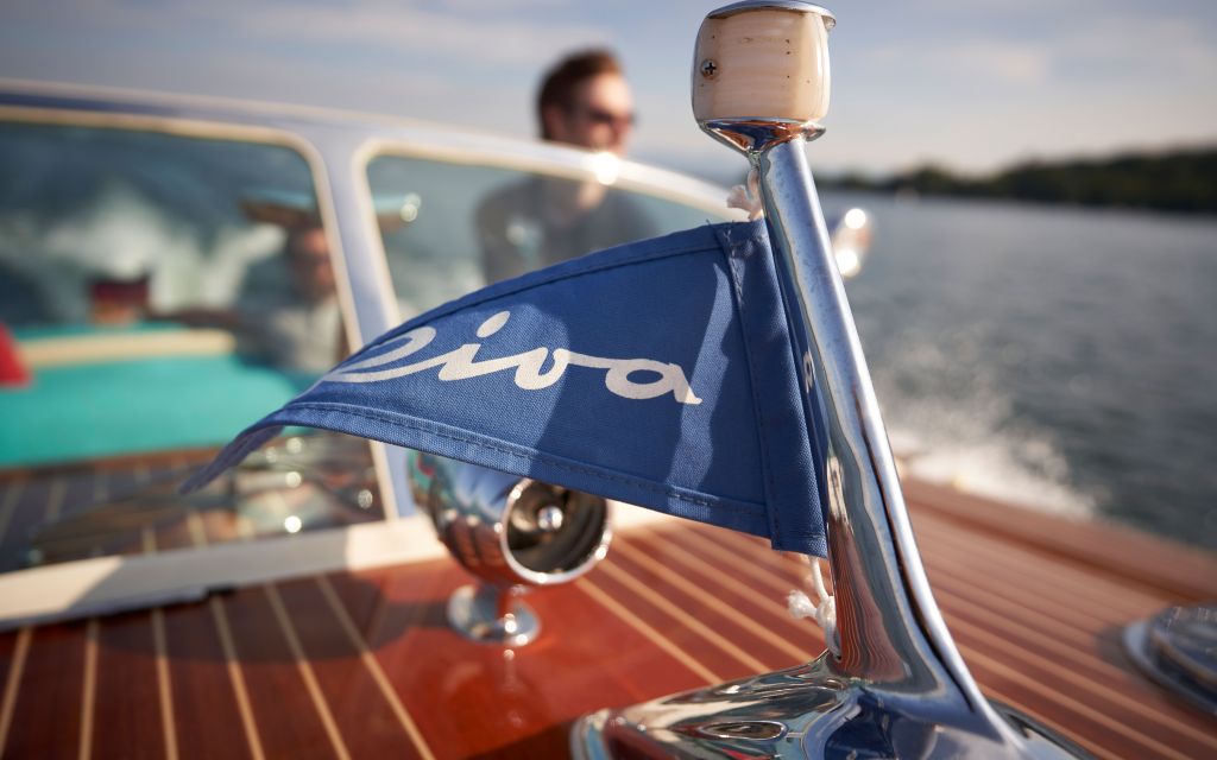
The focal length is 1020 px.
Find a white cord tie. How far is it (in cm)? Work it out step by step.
Pixel: (817, 609)
Endpoints: (811, 558), (834, 654)
Size in the image = √((834 − 811)² + (654 − 558)²) = 99 px
Real size ≈ 4.4 cm
Distance = focal length × real size ÷ size in the image = 1020 × 4.4 ÷ 99 = 45.3 cm
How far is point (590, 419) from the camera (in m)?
0.461
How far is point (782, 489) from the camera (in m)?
0.461
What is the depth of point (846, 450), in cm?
41.6
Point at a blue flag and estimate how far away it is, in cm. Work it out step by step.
Pixel: (603, 387)
Endpoints: (228, 445), (798, 392)
Size in the image = √((798 − 228)² + (445 − 392)²) = 572 px
Real size ≈ 26.2 cm
Distance = focal length × real size ÷ size in the image = 1020 × 26.2 ÷ 572 = 46.7 cm
